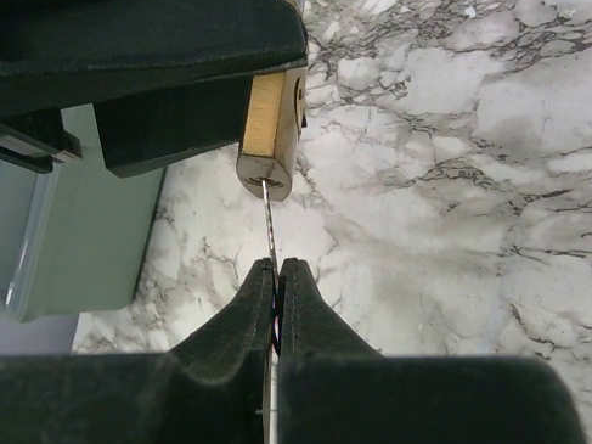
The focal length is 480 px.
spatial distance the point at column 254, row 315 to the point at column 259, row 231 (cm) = 27.6
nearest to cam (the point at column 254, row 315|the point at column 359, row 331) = point at column 254, row 315
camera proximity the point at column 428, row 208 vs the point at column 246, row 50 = point at column 246, row 50
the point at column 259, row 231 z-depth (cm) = 37.3
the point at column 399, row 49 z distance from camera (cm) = 29.9
